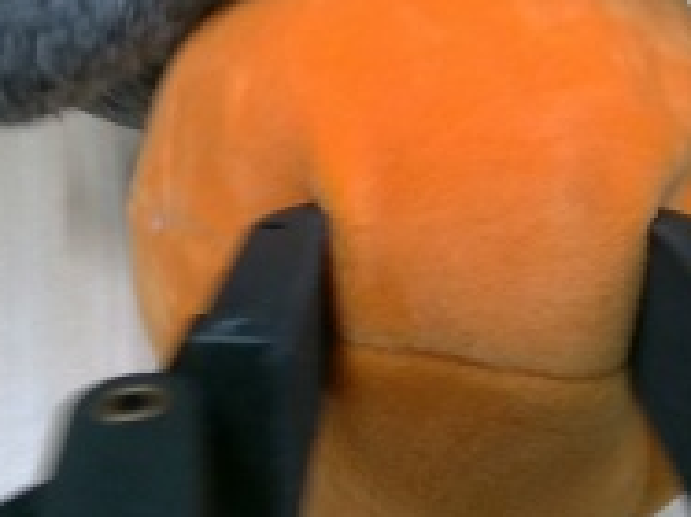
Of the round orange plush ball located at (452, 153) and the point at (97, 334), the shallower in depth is the round orange plush ball located at (452, 153).
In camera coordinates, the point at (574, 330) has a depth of 9 cm.
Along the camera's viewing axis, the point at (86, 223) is 25 cm out.
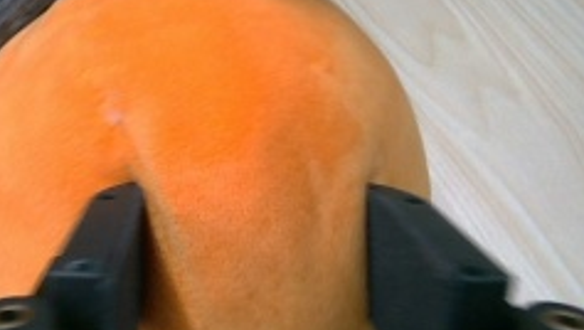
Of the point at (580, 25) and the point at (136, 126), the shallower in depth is the point at (136, 126).
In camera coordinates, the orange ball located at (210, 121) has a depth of 9 cm.
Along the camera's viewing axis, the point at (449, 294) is 7 cm out.
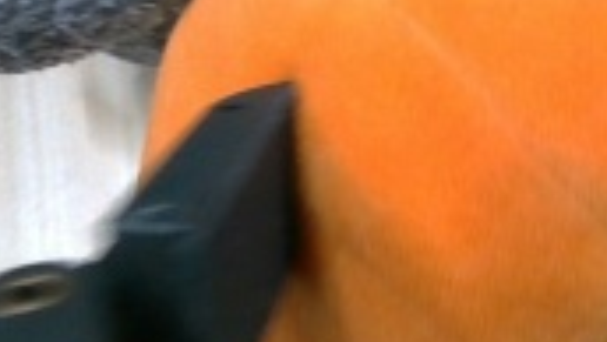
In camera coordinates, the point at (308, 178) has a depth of 9 cm.
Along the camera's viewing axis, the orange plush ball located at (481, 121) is 8 cm out.
